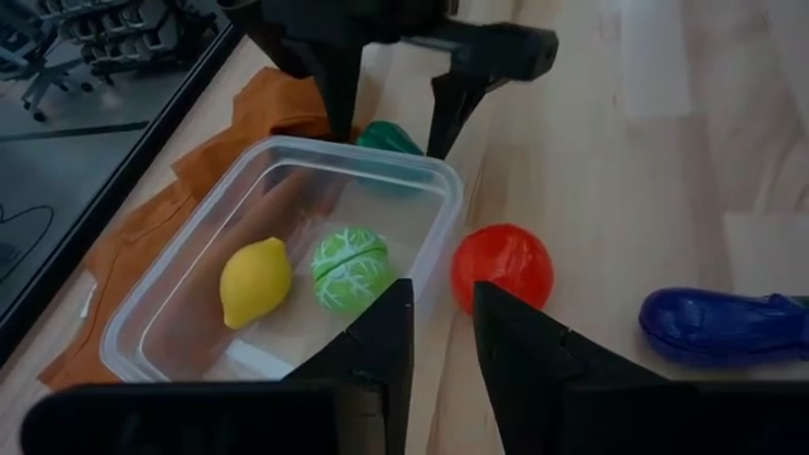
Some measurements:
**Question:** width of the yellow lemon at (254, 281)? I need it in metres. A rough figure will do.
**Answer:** Just about 0.04 m.

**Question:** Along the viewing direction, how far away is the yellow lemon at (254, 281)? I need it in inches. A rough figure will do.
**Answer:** That's 10 in.

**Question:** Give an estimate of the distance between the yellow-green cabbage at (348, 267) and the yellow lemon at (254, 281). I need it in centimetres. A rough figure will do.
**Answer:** About 7 cm.

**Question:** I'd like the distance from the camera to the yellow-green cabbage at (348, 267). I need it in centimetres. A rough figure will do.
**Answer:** Maybe 23 cm.

